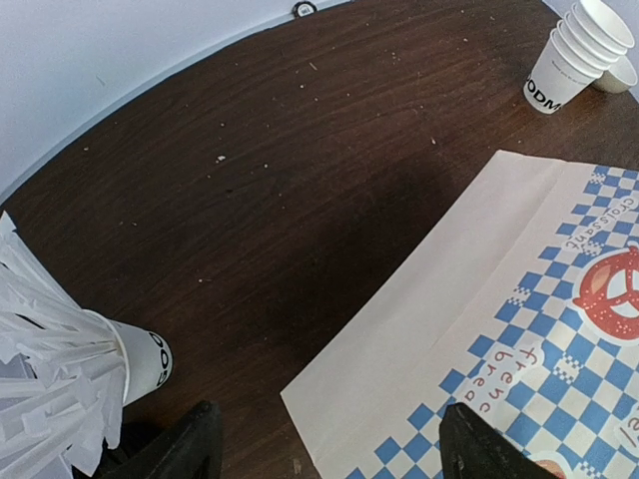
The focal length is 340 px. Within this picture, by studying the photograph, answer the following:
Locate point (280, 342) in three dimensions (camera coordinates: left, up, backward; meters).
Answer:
(0.047, -0.091, -0.318)

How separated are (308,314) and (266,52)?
1.170 feet

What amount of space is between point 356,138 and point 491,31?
0.350 meters

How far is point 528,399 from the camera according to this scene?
141 mm

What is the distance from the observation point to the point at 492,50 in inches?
16.85

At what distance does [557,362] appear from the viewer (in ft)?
0.473

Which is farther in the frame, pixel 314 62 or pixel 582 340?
pixel 314 62

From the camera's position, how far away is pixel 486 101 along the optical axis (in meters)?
0.398

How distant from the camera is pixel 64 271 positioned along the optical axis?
0.327 metres

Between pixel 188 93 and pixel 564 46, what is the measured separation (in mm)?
487

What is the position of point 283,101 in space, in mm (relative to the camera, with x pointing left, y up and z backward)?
(56, 184, -387)

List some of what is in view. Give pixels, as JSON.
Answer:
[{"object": "single paper bag", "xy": [469, 299]}]

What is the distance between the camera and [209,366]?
31.0 centimetres

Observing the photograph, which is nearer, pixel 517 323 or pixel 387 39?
pixel 517 323

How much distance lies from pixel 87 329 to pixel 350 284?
0.786 feet

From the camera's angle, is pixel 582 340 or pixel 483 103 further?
pixel 483 103

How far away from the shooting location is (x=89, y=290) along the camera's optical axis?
12.71 inches

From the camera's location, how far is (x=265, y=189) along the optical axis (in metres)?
0.357
